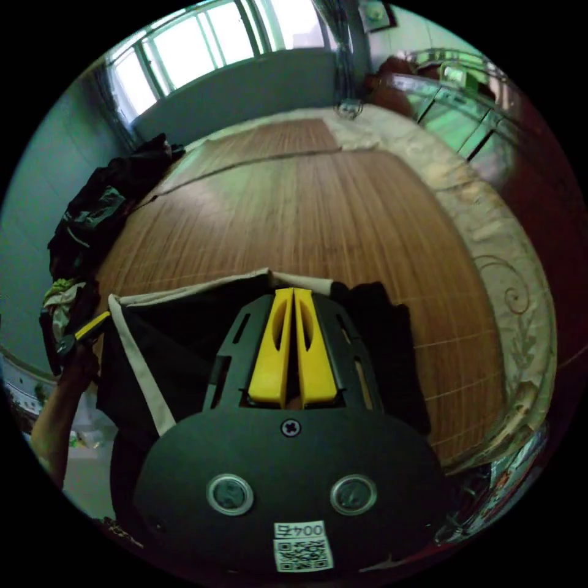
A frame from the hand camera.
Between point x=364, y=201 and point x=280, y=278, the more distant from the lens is point x=364, y=201.
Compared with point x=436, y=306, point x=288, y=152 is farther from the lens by 22.7 cm.
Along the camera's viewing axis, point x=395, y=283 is 21.1 cm out.
